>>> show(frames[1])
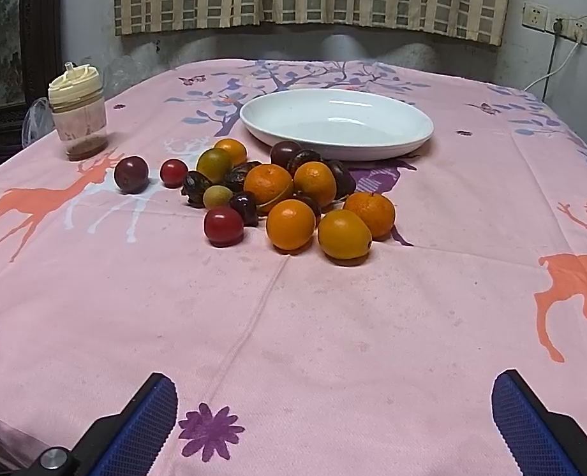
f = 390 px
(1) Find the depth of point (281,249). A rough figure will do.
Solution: 12 inches
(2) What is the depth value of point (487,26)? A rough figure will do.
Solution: 39 inches
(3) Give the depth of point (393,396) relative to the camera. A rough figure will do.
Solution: 7 inches
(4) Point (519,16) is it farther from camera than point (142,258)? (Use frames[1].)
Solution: Yes
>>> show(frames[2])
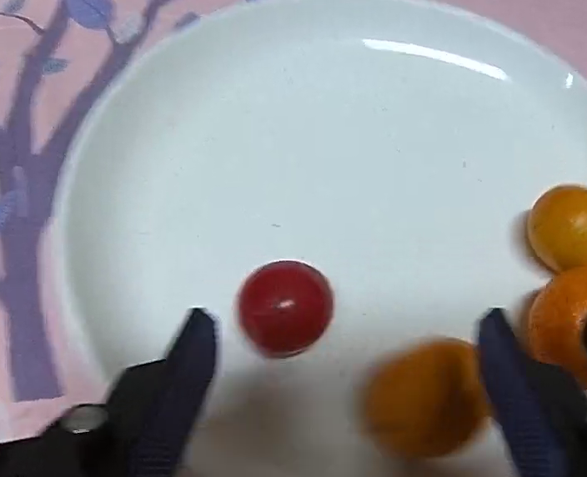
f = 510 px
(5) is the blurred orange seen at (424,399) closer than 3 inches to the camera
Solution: No
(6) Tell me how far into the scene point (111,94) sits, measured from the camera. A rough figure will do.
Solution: 8 inches
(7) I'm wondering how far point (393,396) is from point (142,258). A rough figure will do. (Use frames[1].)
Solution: 9 inches
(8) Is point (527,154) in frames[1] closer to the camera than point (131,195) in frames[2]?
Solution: No
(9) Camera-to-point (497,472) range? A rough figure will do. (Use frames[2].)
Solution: 6 inches
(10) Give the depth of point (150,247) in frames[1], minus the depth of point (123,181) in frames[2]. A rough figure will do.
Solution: 5 inches
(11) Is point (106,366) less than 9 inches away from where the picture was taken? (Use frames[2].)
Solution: Yes
